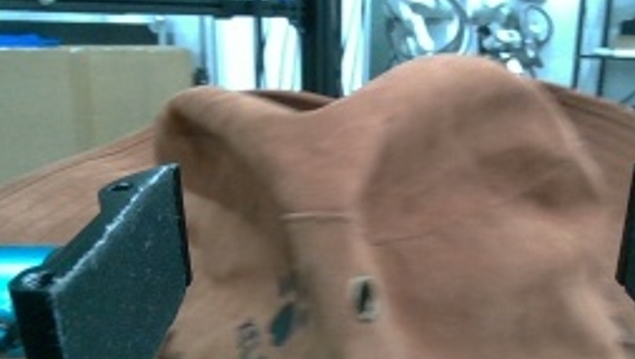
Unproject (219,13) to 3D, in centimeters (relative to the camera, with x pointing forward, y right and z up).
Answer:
(106.4, -18.8, 32.2)

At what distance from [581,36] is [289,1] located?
2340 millimetres

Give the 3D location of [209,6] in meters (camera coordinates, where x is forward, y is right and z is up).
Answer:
(1.054, -0.205, 0.333)

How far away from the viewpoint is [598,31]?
9.825 ft

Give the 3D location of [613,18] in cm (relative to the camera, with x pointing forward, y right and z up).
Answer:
(292.2, 164.6, 89.3)

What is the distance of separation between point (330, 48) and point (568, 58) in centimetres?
240.0

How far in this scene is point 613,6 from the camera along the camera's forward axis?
9.543 feet

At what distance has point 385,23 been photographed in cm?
288.9

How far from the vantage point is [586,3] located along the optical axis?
2.854m

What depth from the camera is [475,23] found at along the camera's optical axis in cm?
301.0

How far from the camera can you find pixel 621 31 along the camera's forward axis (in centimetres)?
287.0

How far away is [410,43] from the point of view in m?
2.785

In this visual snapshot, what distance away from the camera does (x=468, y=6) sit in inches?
114.07

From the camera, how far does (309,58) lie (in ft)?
3.913
